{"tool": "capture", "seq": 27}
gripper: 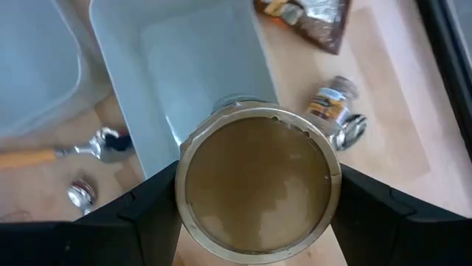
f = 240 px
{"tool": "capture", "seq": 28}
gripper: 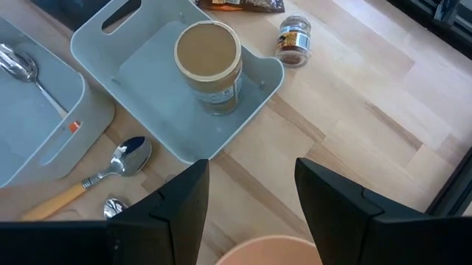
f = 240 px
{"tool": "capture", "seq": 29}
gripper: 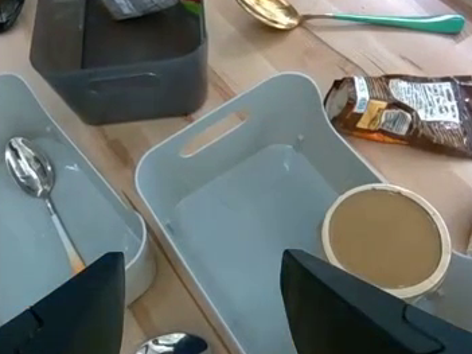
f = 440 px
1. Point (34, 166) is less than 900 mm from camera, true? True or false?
True
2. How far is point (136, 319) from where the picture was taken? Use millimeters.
310
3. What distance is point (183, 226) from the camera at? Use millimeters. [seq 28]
68
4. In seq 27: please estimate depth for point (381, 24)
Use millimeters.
289
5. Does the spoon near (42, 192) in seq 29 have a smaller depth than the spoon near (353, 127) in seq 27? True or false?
False
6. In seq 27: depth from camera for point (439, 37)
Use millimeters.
284
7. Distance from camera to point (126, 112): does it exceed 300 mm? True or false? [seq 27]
False
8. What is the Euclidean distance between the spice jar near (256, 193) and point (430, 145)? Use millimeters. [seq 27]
327
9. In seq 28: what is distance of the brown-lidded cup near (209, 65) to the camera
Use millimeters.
204
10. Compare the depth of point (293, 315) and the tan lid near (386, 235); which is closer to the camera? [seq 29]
point (293, 315)
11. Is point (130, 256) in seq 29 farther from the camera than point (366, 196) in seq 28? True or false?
True
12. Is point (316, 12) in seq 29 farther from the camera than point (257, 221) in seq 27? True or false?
True
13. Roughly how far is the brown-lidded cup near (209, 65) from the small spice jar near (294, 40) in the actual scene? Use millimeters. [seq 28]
136
